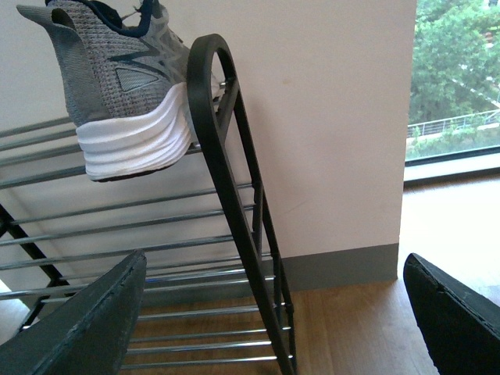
Along the gripper's pointing direction, how far is the fingertip plane from the sneaker at pixel (123,73)? (Unit: mm) Just the number.
=> 165
By how much, and which way, is the sneaker at pixel (123,73) off to the side of the gripper? (Unit: mm) Just the number. Count right as positive.
=> -102
how far up or down should you move the gripper, in its own frame, to line up on the sneaker at pixel (123,73)? (Unit: mm) Just the number. Count down as positive.
=> -31
